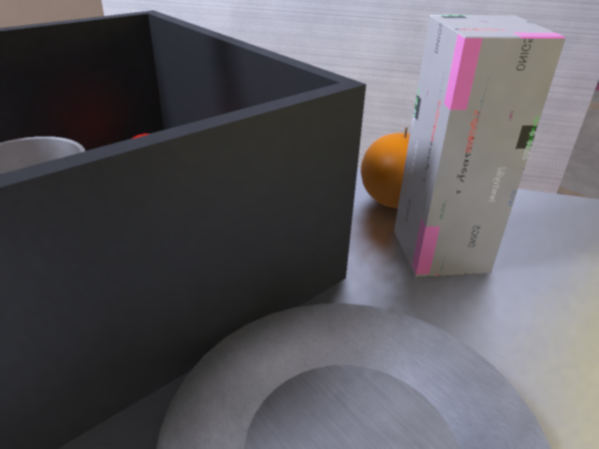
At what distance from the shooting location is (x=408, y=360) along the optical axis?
33.8 cm

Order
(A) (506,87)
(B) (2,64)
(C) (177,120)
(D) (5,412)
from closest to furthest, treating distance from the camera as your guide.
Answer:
(D) (5,412) < (A) (506,87) < (B) (2,64) < (C) (177,120)

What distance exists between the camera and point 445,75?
1.143 feet

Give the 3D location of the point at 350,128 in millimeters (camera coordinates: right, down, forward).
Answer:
(35, -66, 338)

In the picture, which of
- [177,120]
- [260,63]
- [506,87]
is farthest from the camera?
[177,120]

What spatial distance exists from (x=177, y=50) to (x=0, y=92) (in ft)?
0.54

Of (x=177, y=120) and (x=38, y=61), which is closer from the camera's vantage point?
(x=38, y=61)

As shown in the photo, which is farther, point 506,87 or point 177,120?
point 177,120

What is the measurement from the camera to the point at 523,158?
371 millimetres

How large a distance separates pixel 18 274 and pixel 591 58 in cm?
87.9

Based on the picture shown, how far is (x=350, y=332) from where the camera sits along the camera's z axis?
35.5cm

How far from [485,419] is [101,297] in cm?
23.6

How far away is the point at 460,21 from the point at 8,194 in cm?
31.0

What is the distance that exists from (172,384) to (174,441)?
0.06m

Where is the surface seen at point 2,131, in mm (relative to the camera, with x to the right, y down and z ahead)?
(-277, -87, 457)

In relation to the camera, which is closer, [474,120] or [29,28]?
[474,120]

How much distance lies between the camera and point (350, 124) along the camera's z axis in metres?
0.34

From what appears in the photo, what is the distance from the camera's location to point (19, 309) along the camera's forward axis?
0.23m

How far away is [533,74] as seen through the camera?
1.096 feet

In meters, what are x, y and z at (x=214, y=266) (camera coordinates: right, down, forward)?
(-0.053, 0.026, 0.308)

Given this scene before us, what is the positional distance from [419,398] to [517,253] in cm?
20.8

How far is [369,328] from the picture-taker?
14.05 inches

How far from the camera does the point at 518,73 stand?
1.091 ft
